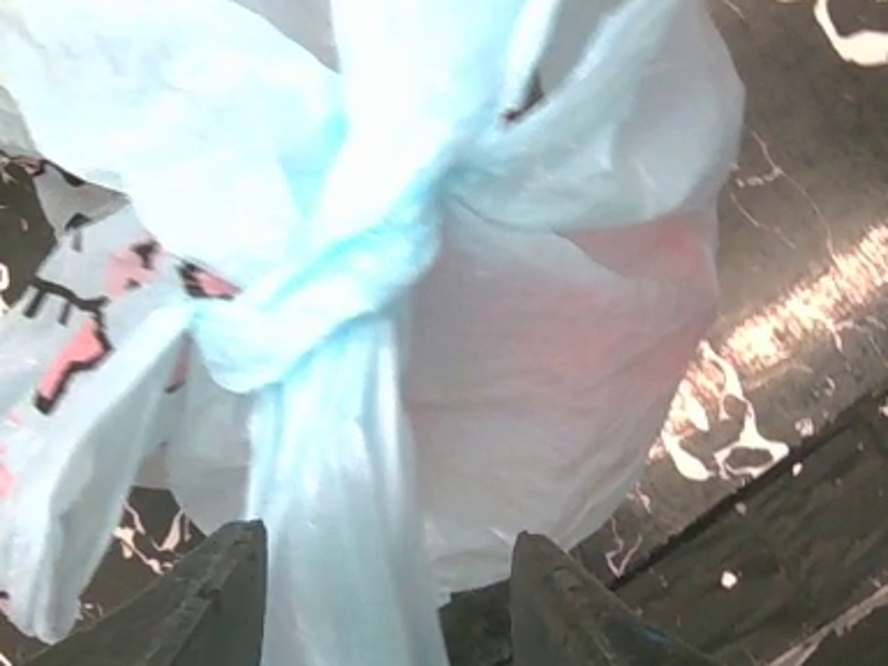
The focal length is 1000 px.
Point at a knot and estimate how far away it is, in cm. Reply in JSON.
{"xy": [262, 329], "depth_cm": 15.8}
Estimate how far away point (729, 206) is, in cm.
38.3
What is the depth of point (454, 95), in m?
0.158
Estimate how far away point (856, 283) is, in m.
0.382
